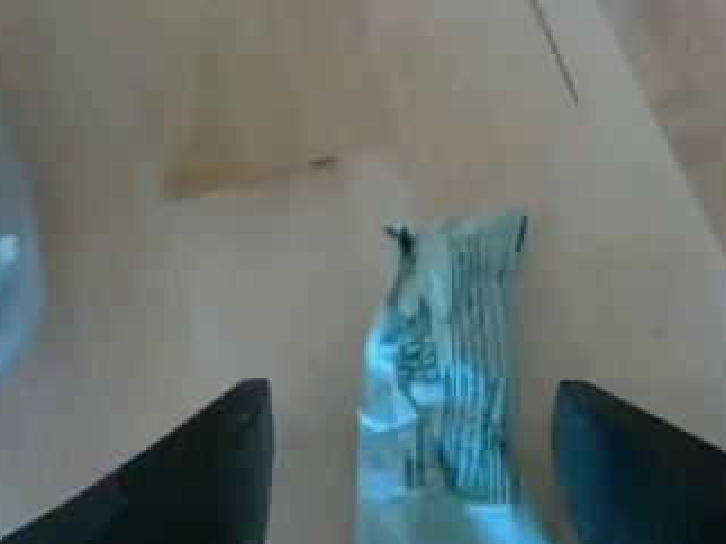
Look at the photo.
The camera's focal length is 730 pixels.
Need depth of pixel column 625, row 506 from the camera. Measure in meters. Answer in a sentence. Pixel column 625, row 506 sits 0.08 meters from the camera.
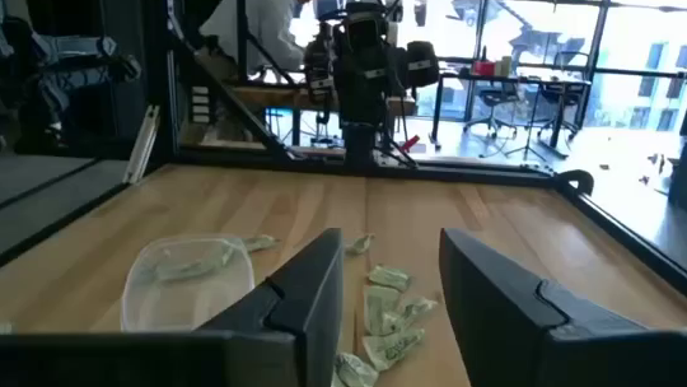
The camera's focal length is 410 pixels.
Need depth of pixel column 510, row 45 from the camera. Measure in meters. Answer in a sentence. Pixel column 510, row 45 sits 4.09 meters from the camera.
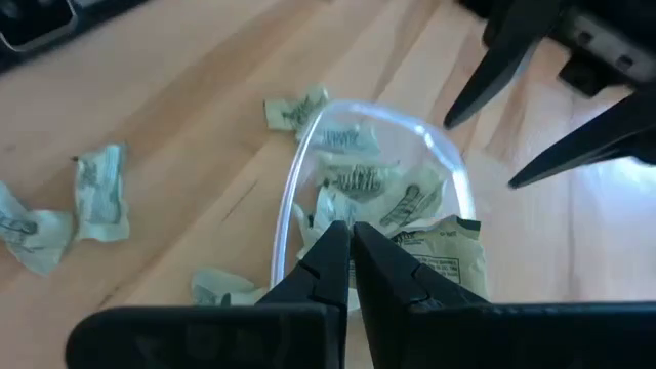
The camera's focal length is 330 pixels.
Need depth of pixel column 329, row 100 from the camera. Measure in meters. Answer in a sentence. Pixel column 329, row 100 sits 0.26 meters from the camera.
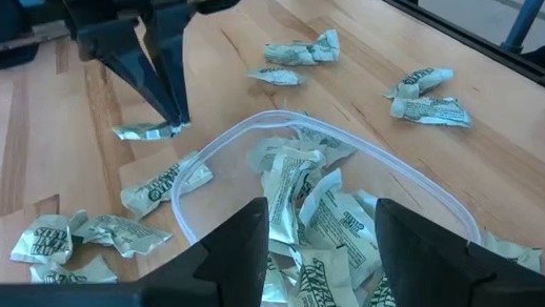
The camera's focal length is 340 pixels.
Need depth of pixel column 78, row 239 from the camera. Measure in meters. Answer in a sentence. Pixel column 78, row 239 sits 0.21 meters from the camera.
